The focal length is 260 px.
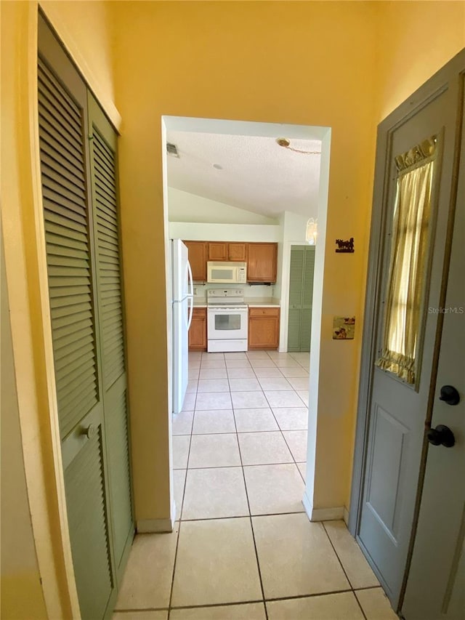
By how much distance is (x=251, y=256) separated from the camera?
4949 millimetres

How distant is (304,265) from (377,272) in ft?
11.7

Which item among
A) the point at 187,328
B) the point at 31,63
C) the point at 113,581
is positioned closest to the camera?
the point at 31,63

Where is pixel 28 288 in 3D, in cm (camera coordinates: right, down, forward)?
(-44, -5, 55)

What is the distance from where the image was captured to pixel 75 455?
0.80 meters

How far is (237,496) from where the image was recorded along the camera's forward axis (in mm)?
1698

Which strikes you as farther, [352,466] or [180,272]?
[180,272]

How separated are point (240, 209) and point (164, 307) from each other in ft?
14.3

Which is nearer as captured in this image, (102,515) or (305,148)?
(102,515)

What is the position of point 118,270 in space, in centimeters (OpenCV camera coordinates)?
(-54, -19, 121)

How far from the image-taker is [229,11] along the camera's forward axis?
1.15 meters

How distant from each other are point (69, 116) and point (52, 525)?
3.60ft

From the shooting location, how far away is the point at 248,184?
3.62 meters

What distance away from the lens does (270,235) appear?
4.88 m

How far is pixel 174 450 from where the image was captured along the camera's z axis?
2.16m

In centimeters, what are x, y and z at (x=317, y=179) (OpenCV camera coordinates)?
(98, -150, 294)

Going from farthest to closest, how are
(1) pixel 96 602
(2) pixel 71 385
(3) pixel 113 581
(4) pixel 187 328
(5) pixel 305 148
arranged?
(4) pixel 187 328 > (5) pixel 305 148 > (3) pixel 113 581 > (1) pixel 96 602 > (2) pixel 71 385

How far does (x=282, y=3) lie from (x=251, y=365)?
12.4 ft

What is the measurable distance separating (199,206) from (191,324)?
2358mm

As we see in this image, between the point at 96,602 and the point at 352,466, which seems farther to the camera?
the point at 352,466

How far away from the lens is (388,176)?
3.86 feet

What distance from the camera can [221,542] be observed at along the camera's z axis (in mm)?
1403

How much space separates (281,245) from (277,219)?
0.70 metres
